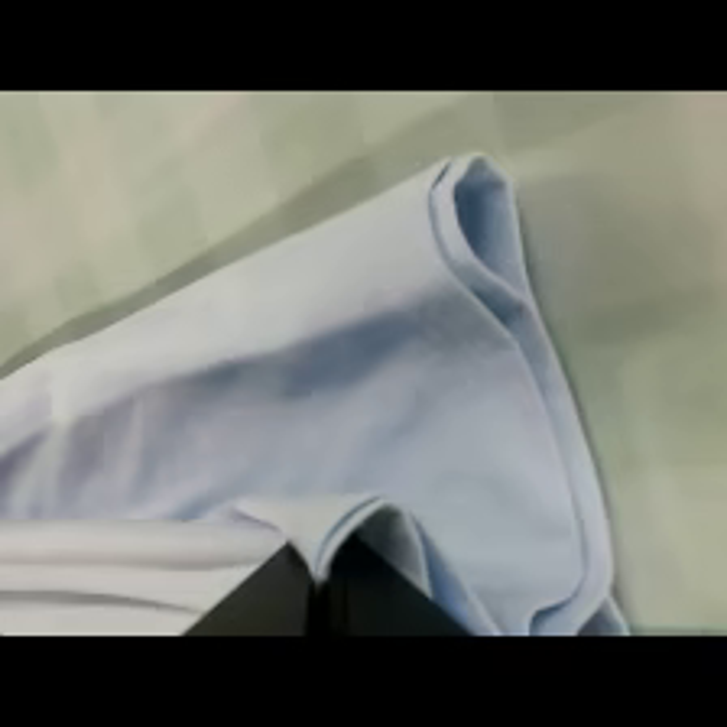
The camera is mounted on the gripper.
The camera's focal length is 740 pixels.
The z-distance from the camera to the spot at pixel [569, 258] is 183 mm.
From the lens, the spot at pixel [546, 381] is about 195 mm away.
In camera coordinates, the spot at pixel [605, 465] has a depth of 191 mm.
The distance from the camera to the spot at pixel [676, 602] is 188 mm.
